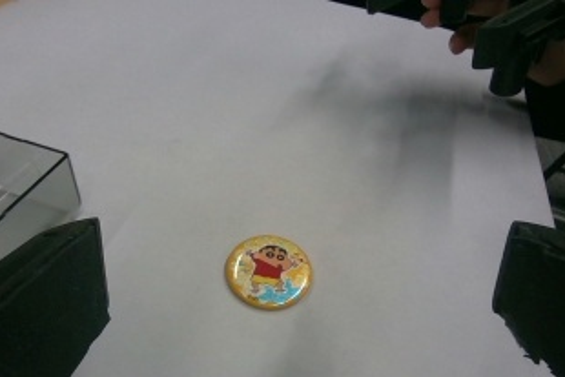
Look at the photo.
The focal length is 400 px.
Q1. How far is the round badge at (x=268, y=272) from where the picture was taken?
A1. 7.9 inches.

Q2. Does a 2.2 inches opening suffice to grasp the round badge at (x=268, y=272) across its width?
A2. Yes.

